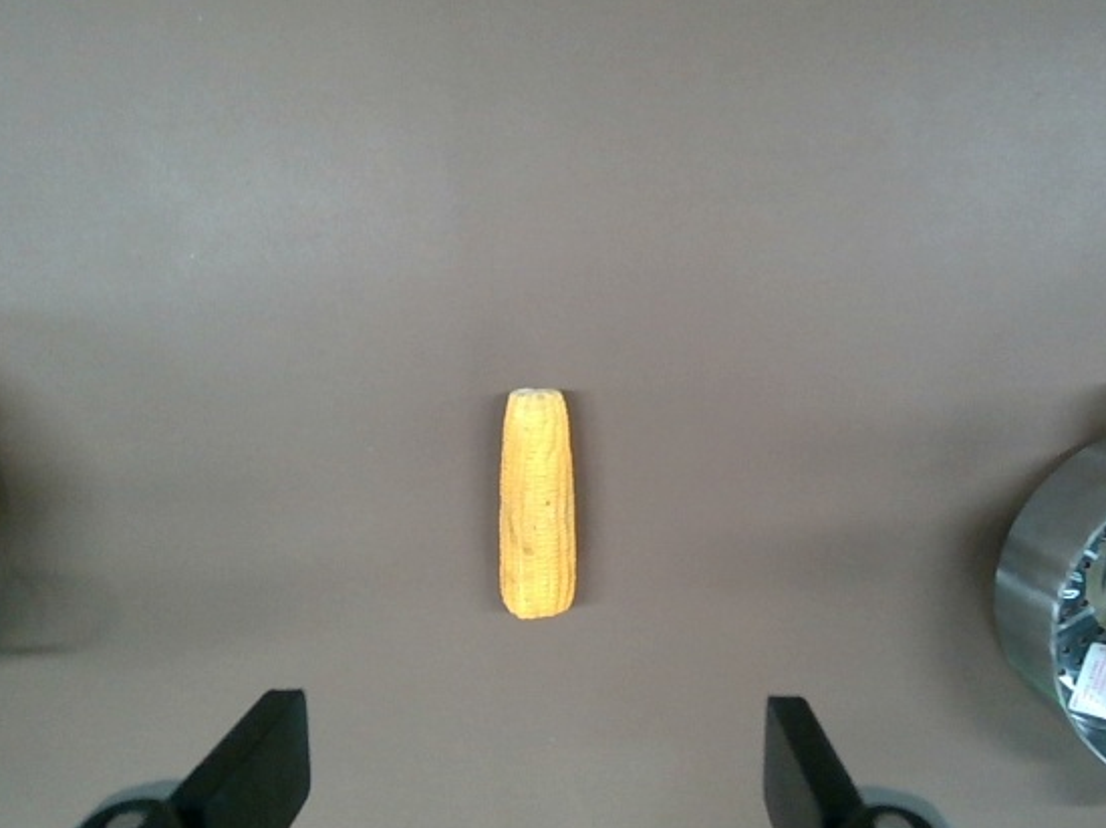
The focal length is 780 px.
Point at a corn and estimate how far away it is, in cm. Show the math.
Position in the image: (538, 512)
Edges: (537, 389), (537, 617)
Size in the image = 617 - 389 = 228 px
True size ~ 15.1 cm
Depth = focal length * true size / size in the image = 780 * 15.1 / 228 = 51.7 cm
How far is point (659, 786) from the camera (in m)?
0.59
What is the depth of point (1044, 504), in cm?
51.8
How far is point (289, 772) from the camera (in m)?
0.14
